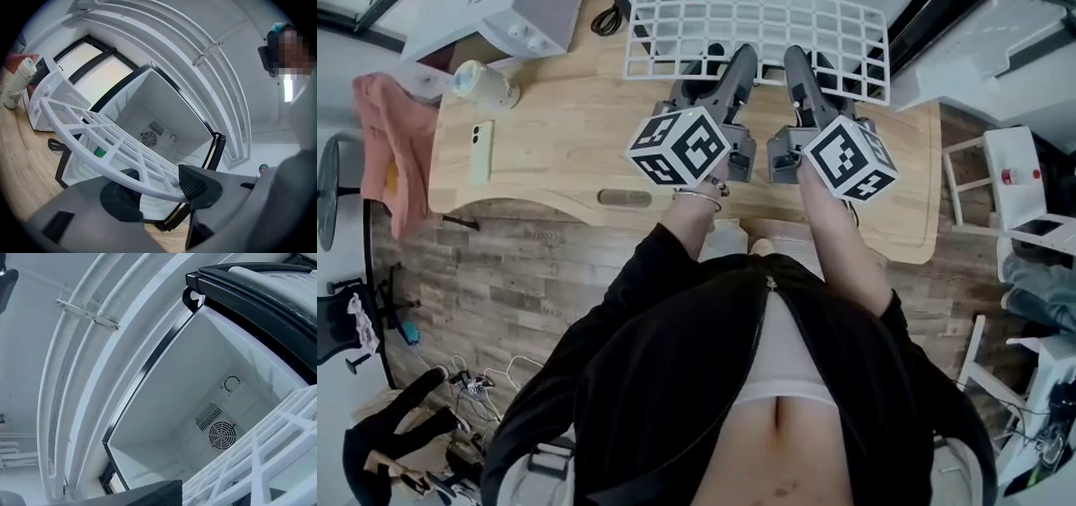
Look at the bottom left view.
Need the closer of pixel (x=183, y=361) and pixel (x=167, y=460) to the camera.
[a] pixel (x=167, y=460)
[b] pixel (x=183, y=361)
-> b
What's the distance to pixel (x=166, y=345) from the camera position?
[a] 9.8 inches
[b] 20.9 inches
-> a
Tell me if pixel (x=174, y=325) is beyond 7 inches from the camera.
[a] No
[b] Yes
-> b
